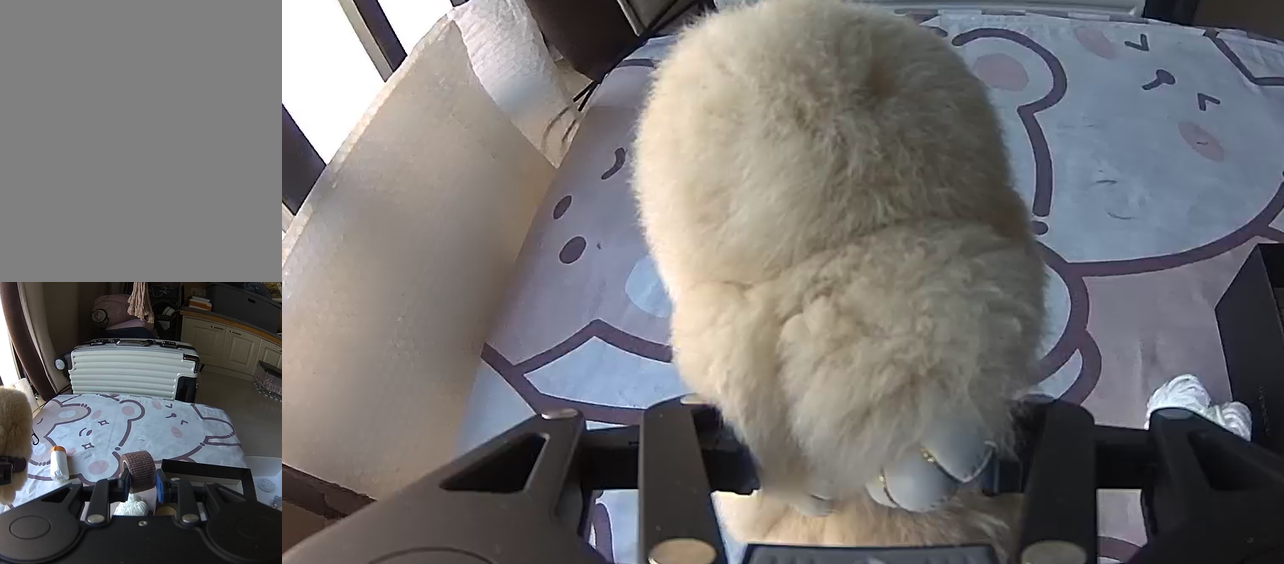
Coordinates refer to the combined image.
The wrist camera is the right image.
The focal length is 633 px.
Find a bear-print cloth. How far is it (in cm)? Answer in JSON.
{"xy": [1163, 152], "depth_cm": 44.5}
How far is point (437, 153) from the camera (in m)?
0.392
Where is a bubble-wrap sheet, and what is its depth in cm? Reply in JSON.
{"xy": [390, 252], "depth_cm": 34.7}
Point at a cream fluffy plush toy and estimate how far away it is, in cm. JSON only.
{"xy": [836, 219], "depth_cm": 10.0}
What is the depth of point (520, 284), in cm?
42.5
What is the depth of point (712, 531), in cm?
6.7
